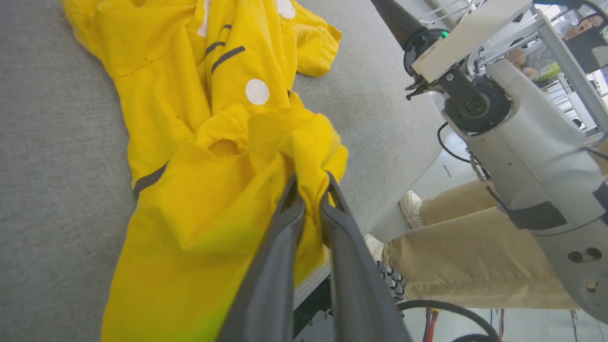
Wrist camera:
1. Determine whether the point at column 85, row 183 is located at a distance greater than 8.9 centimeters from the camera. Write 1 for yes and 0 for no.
1
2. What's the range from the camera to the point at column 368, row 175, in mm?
289 millimeters.
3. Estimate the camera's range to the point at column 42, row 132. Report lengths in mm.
116 millimeters.
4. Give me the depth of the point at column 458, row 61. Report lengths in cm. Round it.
18 centimeters.
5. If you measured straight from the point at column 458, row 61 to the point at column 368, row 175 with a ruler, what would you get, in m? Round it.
0.15 meters.
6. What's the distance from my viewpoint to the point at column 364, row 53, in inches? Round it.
15 inches.
